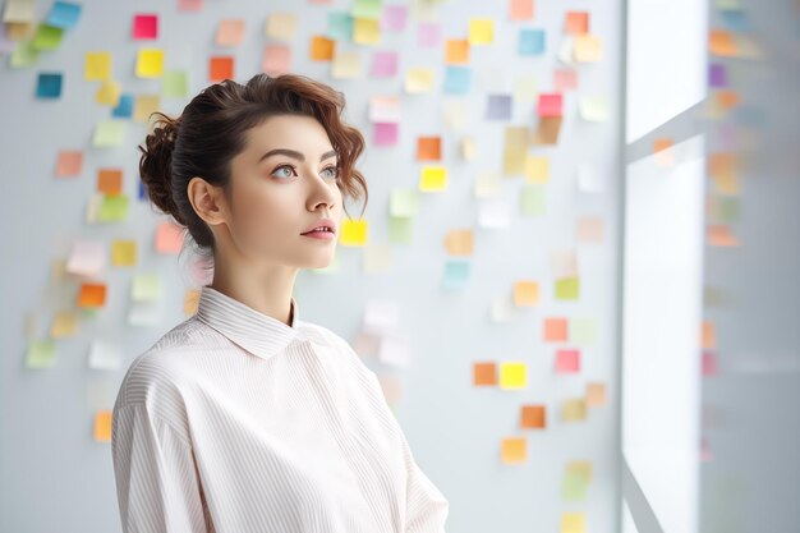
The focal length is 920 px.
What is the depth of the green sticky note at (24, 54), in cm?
261.5
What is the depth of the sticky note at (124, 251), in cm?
263.1
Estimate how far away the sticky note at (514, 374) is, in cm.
264.1
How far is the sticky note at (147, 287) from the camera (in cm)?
263.1
